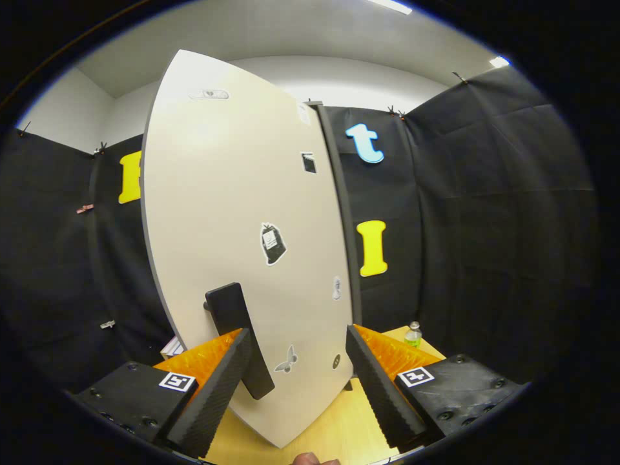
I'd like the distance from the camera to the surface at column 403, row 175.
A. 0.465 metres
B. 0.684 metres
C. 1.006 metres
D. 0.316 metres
C

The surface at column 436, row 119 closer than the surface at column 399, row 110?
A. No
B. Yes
B

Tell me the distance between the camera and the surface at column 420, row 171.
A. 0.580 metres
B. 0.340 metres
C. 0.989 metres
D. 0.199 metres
C

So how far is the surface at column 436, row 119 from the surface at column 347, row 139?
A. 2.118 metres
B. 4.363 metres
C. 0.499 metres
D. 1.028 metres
C

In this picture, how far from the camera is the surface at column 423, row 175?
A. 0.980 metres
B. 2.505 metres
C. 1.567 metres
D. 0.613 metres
A

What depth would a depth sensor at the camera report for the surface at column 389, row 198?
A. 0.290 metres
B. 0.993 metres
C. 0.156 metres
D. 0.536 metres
B

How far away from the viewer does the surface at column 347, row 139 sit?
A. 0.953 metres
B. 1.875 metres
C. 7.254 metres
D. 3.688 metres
A

